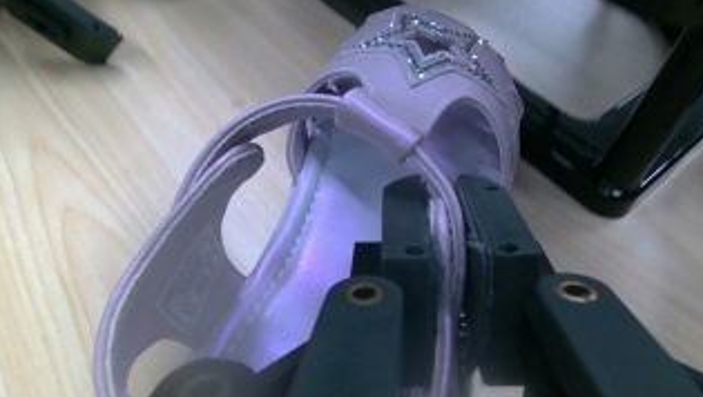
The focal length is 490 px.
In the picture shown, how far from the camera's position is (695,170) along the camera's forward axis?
21.1 cm

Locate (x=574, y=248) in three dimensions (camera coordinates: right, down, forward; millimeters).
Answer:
(88, 20, 184)

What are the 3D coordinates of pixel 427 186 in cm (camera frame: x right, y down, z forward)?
(1.6, -0.2, 9.7)

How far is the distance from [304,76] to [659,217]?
17.6 cm

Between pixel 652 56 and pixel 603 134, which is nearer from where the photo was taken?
pixel 603 134

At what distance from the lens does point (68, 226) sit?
0.614 ft

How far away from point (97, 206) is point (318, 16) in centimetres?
15.8

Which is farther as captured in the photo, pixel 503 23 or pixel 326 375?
pixel 503 23

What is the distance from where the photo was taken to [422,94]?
4.31 inches

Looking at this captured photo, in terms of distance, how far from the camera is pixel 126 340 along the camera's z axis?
9.9 cm

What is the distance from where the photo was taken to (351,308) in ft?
0.220

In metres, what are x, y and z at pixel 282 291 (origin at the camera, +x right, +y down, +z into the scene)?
(-0.017, 0.023, 0.123)

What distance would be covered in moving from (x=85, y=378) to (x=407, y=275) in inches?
4.88

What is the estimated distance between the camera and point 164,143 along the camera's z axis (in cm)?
21.4

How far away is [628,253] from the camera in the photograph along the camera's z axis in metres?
0.183

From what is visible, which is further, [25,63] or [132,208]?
[25,63]

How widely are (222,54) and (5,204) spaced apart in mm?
116

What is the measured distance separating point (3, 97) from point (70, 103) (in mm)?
29

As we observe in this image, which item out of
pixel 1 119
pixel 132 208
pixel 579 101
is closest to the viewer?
pixel 132 208

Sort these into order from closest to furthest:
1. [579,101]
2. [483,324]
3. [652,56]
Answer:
[483,324] < [579,101] < [652,56]

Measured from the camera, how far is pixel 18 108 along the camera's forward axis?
0.738ft

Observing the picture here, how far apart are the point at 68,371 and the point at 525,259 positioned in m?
0.144

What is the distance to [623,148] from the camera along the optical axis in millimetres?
177
